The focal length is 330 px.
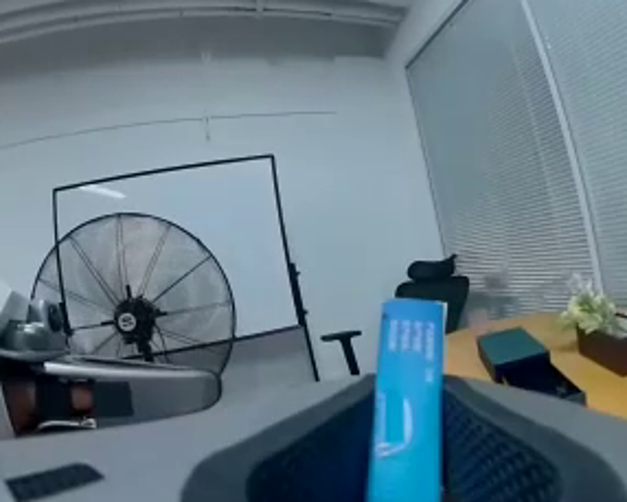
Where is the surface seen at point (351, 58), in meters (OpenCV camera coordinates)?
(0.223, -1.417, 2.187)

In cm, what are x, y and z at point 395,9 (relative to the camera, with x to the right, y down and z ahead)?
(47.6, -164.8, 185.4)

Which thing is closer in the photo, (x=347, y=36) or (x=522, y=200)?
(x=522, y=200)

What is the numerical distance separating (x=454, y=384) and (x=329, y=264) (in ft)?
6.566

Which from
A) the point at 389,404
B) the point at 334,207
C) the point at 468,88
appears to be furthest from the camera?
the point at 334,207

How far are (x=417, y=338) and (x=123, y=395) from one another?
0.533 ft

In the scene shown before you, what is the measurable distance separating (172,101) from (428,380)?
241.5 centimetres

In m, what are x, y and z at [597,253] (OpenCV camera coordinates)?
(1.025, 0.034, 0.918)

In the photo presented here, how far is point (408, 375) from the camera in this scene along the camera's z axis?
0.102 metres

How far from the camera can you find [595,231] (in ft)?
3.004

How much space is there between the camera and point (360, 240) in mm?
2111

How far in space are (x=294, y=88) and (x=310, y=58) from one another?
28.4 centimetres

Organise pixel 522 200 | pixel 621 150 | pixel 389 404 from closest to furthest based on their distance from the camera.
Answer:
pixel 389 404 < pixel 621 150 < pixel 522 200

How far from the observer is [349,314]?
2.097 metres

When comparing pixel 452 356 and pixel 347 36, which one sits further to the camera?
pixel 347 36

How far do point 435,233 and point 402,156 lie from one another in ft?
1.924

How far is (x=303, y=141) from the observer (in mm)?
2123

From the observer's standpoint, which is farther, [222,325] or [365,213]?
[365,213]

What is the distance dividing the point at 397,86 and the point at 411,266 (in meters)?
1.298

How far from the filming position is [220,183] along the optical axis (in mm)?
1690

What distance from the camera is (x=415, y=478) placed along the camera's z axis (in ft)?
0.303

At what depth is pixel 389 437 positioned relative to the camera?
0.323 ft

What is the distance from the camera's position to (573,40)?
31.74 inches
